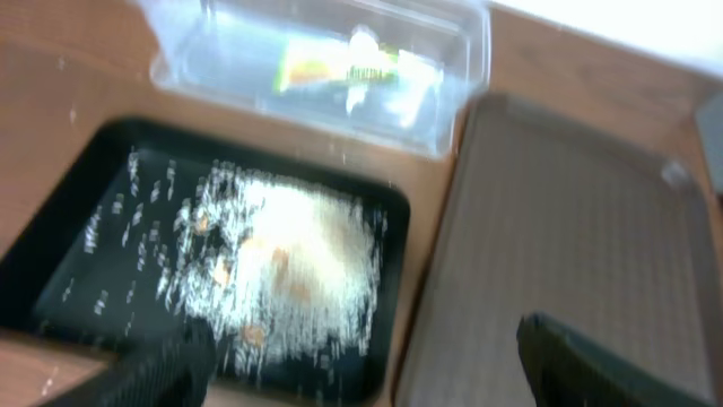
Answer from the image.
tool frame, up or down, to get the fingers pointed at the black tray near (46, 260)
down

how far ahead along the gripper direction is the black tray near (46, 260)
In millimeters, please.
154 mm

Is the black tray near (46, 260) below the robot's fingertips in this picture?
no

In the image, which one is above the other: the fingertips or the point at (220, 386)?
the fingertips

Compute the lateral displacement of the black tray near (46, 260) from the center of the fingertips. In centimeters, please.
left 23.7 cm

